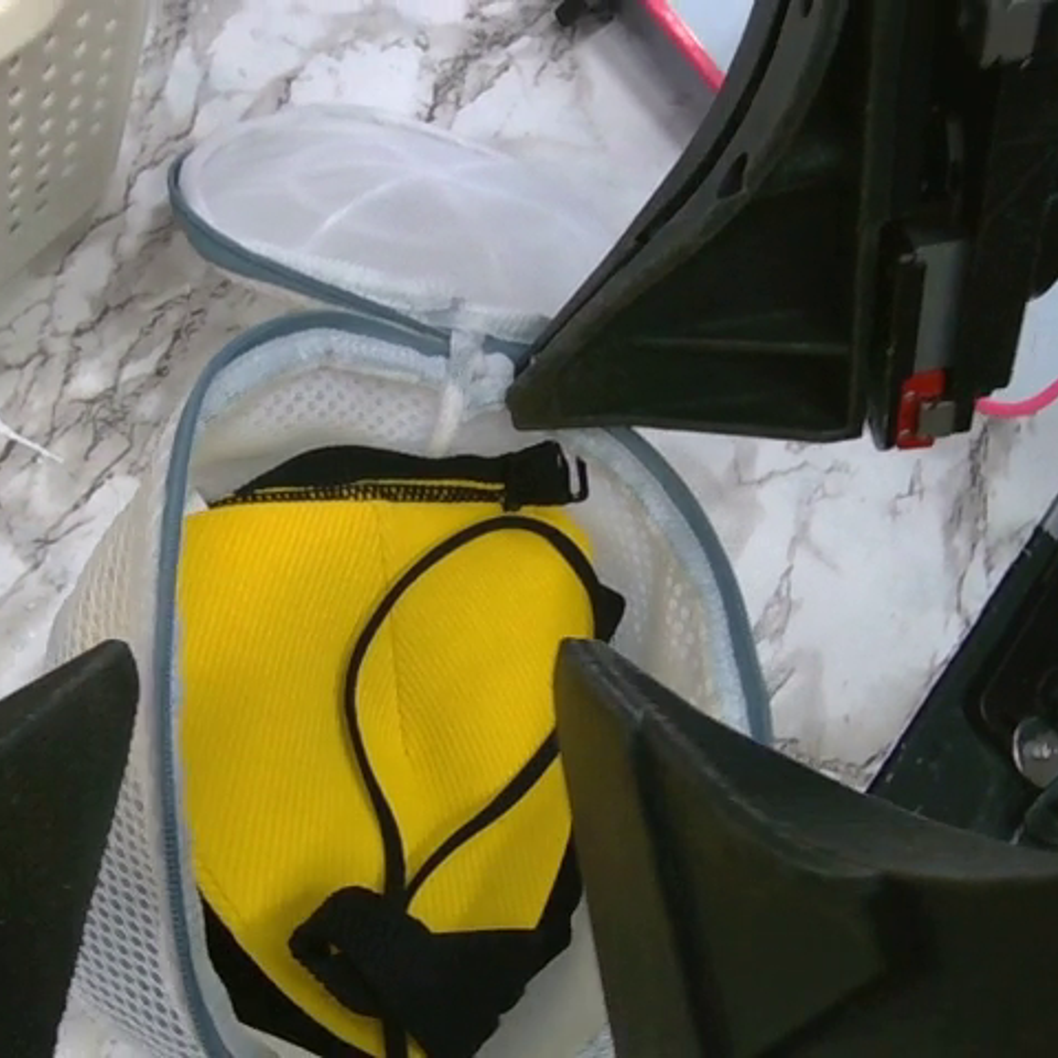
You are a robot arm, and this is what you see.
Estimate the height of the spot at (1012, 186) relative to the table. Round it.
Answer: 20 cm
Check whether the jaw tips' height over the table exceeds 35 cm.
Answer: nope
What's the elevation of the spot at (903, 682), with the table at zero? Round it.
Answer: 0 cm
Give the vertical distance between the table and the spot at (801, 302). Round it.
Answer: 16 cm
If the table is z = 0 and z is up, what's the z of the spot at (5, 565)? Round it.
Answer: 0 cm
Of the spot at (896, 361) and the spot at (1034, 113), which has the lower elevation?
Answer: the spot at (896, 361)
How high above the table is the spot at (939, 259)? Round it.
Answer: 19 cm
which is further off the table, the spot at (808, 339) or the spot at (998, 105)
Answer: the spot at (998, 105)
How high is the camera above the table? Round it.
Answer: 30 cm
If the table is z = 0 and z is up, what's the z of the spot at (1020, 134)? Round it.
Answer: 21 cm
